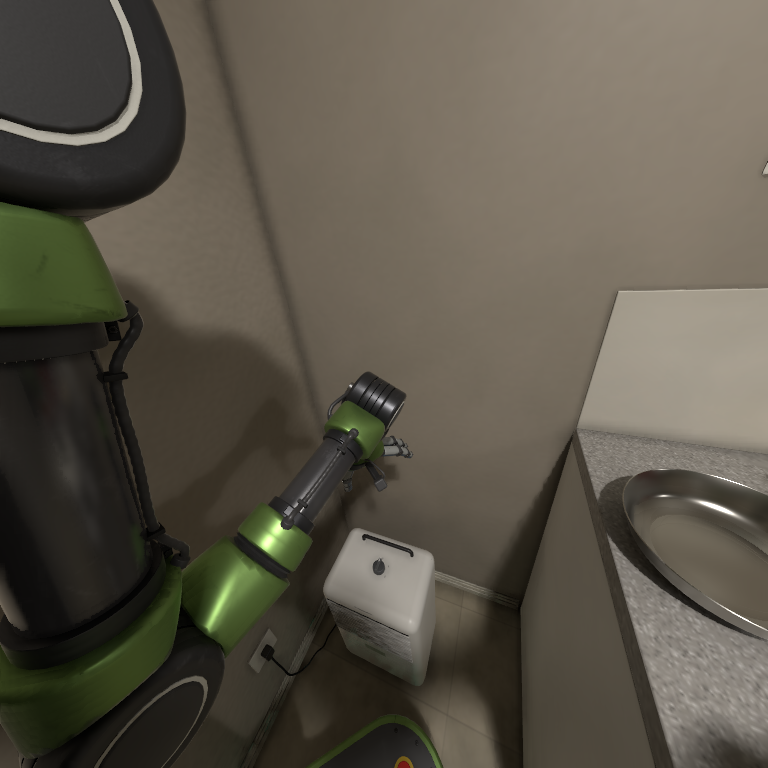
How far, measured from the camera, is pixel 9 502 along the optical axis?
12.7 cm

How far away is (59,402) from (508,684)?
138.9cm

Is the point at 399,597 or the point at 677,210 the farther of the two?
the point at 399,597

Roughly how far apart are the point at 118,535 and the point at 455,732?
4.096 ft

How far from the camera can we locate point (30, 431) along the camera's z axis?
0.411 feet

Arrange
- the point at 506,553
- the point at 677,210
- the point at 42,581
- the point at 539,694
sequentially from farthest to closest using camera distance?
1. the point at 506,553
2. the point at 539,694
3. the point at 677,210
4. the point at 42,581

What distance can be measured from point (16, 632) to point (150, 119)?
0.887ft

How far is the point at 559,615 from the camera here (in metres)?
0.611

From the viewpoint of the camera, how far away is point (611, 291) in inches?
19.54

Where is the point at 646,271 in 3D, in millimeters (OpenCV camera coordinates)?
(444, -190, 466)

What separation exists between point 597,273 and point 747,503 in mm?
416

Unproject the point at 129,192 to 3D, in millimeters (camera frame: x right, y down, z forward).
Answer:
(-110, -83, 119)

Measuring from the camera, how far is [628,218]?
44.3cm

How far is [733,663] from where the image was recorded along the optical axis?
0.300m

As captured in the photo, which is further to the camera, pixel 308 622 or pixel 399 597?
pixel 308 622

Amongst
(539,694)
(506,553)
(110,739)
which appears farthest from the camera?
(506,553)

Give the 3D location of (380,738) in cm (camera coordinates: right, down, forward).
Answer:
(-0.9, 88.6, 68.8)

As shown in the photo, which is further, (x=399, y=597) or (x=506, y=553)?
(x=506, y=553)

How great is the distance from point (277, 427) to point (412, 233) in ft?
2.008

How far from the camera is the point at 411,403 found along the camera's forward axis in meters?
0.791

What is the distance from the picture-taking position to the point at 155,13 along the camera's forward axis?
114mm

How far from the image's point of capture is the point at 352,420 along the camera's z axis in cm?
35.8

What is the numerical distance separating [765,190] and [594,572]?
612 millimetres
